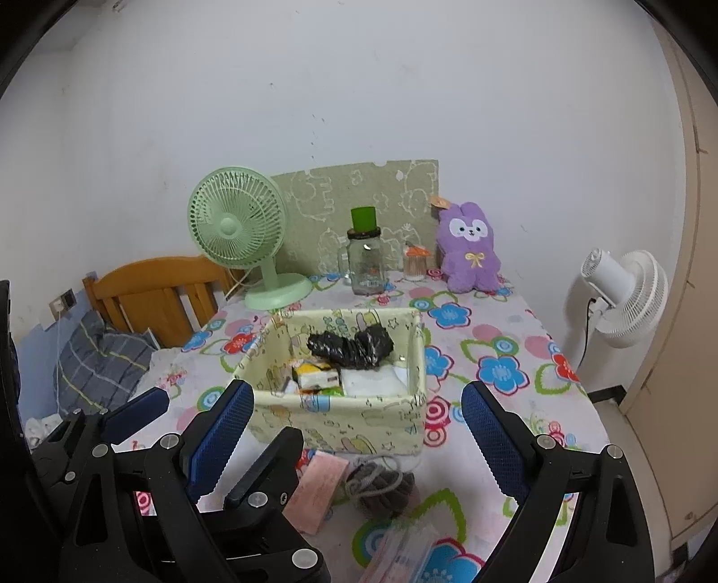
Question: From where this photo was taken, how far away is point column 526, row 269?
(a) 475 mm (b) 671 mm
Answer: b

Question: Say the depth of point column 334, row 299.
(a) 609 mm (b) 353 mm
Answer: a

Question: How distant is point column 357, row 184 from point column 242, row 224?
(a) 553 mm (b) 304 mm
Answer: b

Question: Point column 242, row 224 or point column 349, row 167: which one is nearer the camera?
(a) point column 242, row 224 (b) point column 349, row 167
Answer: a

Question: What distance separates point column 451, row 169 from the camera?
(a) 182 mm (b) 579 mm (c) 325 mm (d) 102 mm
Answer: b

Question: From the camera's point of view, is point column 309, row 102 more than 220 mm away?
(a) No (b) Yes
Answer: b

